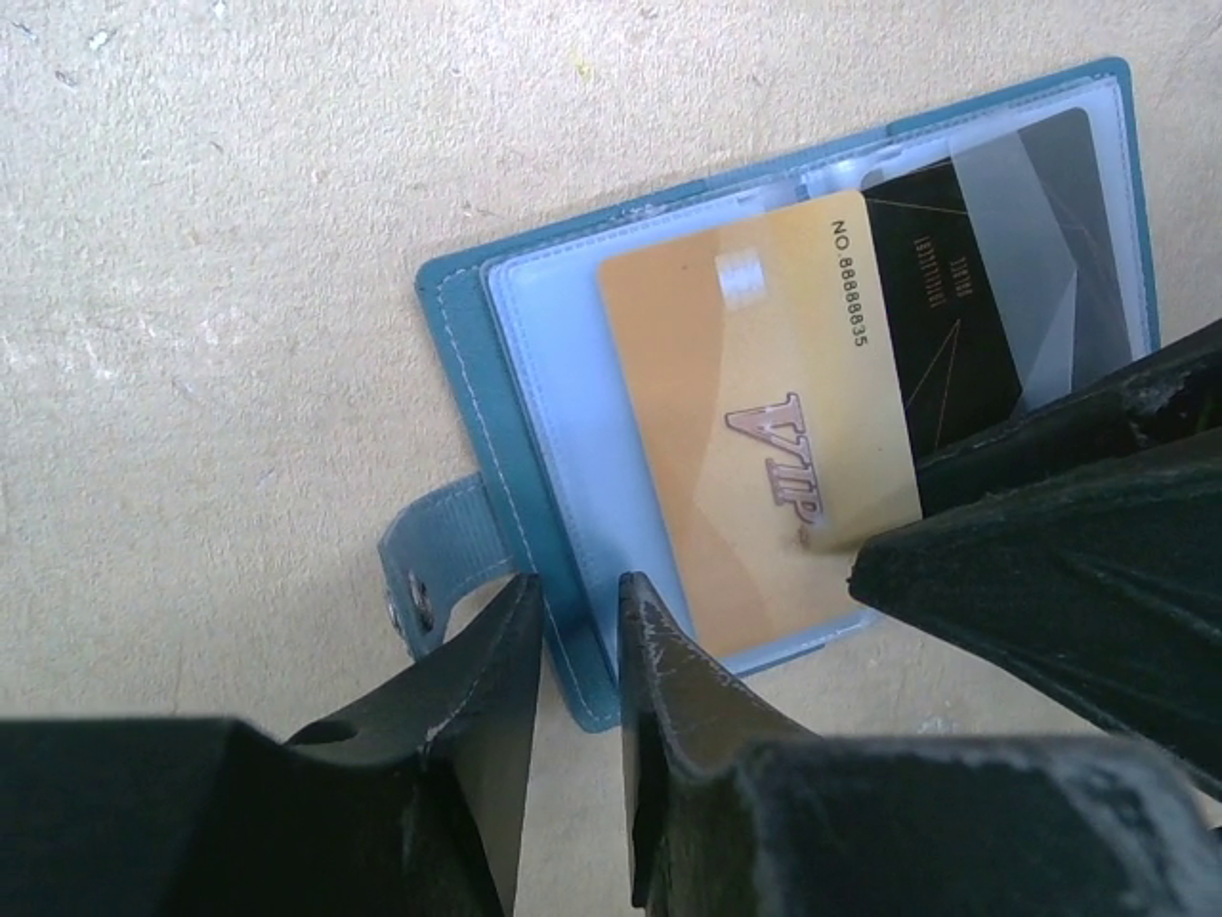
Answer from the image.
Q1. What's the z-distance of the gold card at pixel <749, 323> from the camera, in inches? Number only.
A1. 6

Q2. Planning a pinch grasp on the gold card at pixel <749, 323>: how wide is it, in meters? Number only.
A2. 0.05

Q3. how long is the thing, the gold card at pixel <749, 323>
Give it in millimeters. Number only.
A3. 87

